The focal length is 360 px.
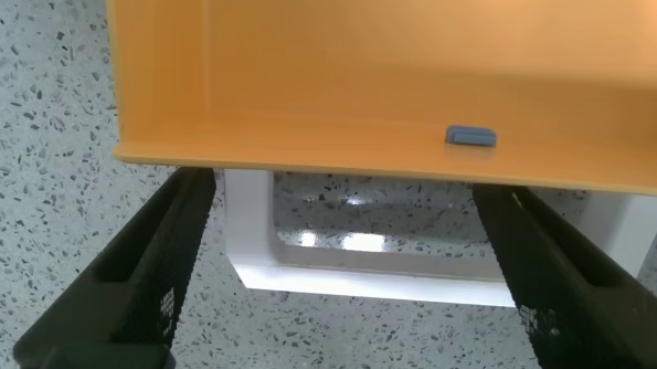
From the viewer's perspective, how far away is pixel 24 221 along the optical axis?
15.8 centimetres

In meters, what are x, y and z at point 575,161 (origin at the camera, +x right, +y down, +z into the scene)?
(0.075, -0.007, 0.111)

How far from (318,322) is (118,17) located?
0.494 feet

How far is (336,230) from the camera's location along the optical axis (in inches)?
6.39

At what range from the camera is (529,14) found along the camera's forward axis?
0.439ft

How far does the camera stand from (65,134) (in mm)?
147

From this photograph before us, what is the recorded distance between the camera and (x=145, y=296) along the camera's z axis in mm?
74

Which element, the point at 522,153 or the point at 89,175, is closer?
the point at 522,153

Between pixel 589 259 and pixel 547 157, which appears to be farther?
pixel 547 157

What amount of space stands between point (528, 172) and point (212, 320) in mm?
155

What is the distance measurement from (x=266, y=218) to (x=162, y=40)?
0.063 meters

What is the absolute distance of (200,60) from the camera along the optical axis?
133mm

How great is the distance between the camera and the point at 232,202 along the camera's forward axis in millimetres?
119

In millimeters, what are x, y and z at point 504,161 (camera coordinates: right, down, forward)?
(49, -6, 102)

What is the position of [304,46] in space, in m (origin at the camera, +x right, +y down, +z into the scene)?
(-0.009, -0.052, 0.136)

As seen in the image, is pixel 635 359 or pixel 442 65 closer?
pixel 635 359

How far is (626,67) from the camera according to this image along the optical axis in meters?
0.141

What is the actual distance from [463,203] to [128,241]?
13.1 cm

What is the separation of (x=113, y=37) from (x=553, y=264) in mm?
113

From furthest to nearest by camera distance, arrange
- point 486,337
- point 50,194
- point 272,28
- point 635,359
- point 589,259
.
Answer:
point 486,337 → point 50,194 → point 272,28 → point 589,259 → point 635,359

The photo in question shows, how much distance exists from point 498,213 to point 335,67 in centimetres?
7.9

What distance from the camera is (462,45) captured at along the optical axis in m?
0.138

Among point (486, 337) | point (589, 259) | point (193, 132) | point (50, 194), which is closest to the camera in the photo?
point (589, 259)
